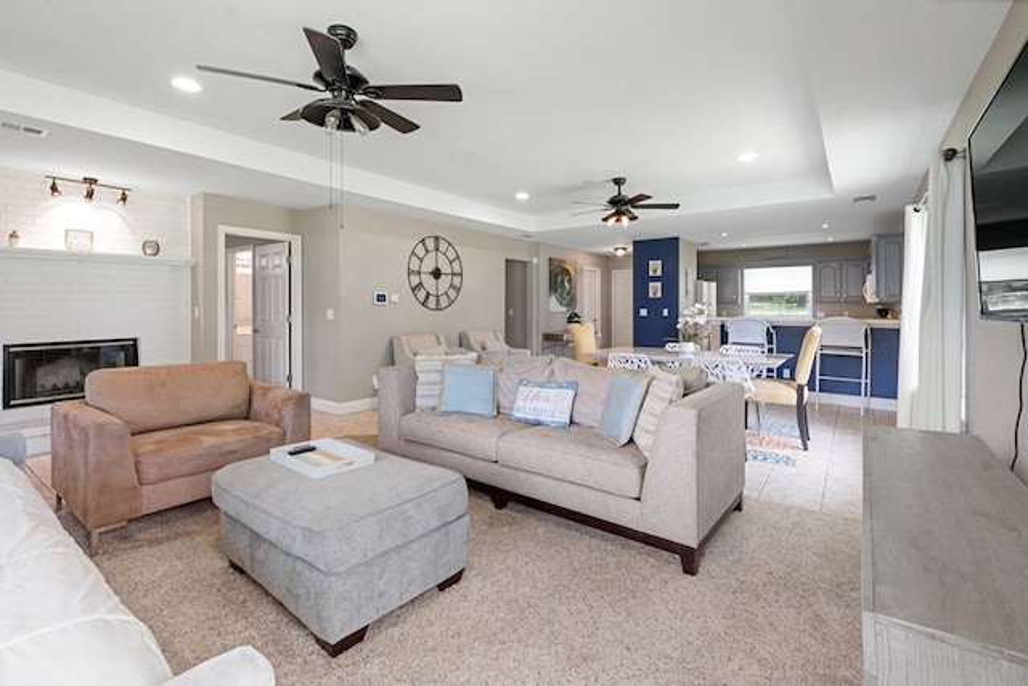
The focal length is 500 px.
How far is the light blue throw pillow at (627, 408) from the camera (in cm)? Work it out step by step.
Edges: (640, 372), (616, 444)
True size ≈ 41.1 cm
Apparent size = √((640 - 616)² + (444 - 372)²) = 76 px
Depth = focal length · true size / apparent size = 500 · 41.1 / 76 = 270.4 cm
